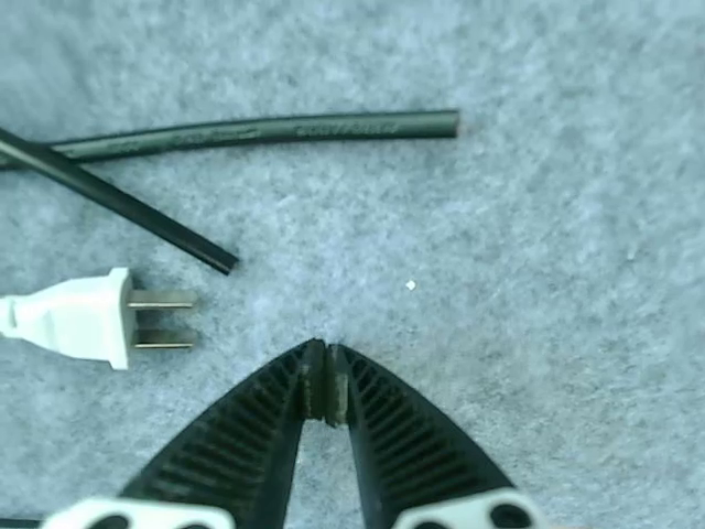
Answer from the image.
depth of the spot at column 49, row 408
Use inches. The spot at column 49, row 408 sits 5.6 inches from the camera.
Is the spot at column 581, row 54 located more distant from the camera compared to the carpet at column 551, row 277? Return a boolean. false
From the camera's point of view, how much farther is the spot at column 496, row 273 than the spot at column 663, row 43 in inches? The difference in camera distance, the spot at column 496, row 273 minus the spot at column 663, row 43, is 1.0 inches.
